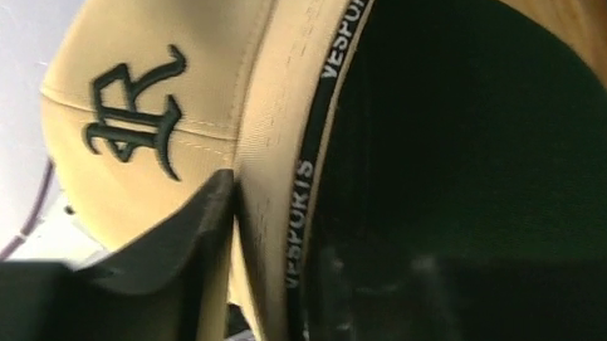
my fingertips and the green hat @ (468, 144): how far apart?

About 6.1 cm.

